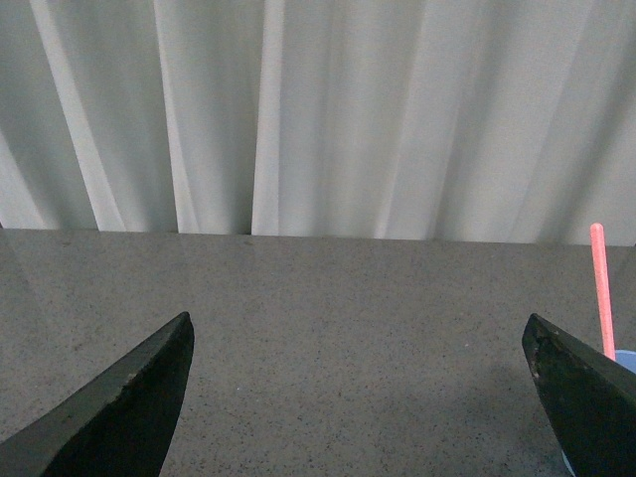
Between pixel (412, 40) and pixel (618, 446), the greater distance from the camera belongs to pixel (412, 40).
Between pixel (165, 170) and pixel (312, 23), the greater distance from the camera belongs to pixel (165, 170).
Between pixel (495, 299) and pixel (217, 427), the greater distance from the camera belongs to pixel (495, 299).
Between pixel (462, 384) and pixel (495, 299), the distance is 17 centimetres.
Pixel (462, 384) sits 42 centimetres from the camera.
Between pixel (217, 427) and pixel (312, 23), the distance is 47 centimetres.
